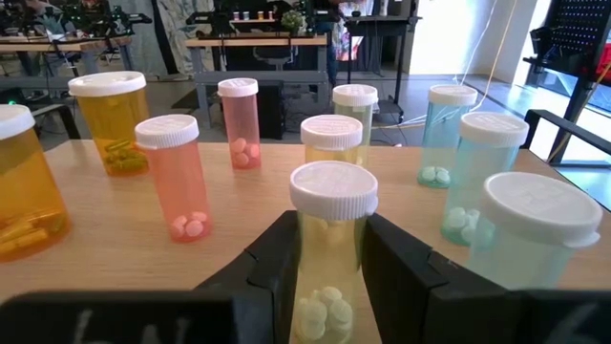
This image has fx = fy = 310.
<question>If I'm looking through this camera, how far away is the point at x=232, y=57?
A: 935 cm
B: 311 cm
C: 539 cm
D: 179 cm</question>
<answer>B: 311 cm</answer>
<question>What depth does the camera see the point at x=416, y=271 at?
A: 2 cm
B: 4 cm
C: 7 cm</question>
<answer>C: 7 cm</answer>
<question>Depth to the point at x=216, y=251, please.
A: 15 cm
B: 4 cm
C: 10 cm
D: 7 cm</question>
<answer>A: 15 cm</answer>
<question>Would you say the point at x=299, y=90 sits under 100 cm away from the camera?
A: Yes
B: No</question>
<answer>B: No</answer>
